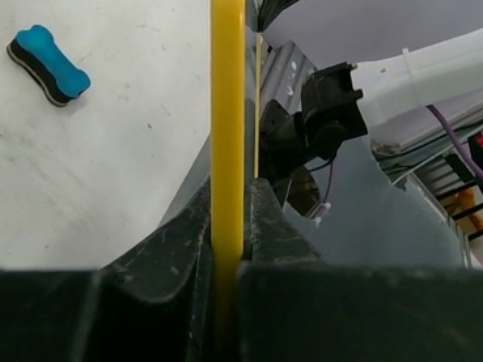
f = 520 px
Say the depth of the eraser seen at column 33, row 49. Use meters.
0.441 meters, roughly.
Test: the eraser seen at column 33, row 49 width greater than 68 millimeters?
No
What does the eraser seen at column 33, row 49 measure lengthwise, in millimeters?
Approximately 72 millimeters.
